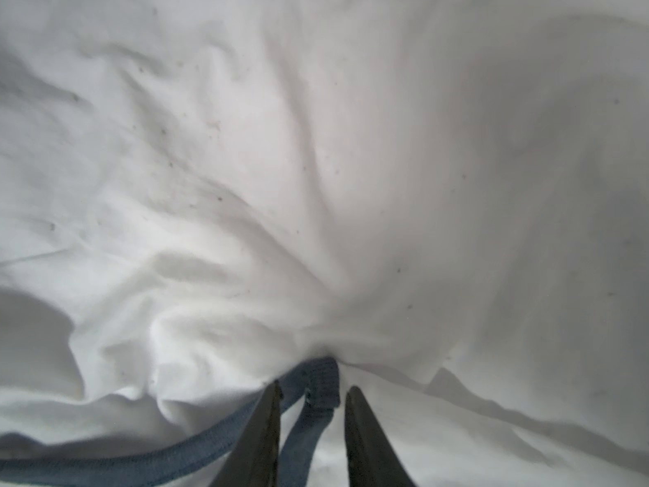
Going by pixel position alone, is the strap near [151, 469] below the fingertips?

Yes.

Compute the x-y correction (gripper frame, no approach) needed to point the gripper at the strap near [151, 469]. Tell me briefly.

Just 7.1 centimetres to the left and 5.2 centimetres down.

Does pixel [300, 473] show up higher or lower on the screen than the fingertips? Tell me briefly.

In the shot, pixel [300, 473] appears lower than the fingertips.

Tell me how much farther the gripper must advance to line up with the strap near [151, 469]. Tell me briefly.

0.6 centimetres or so.

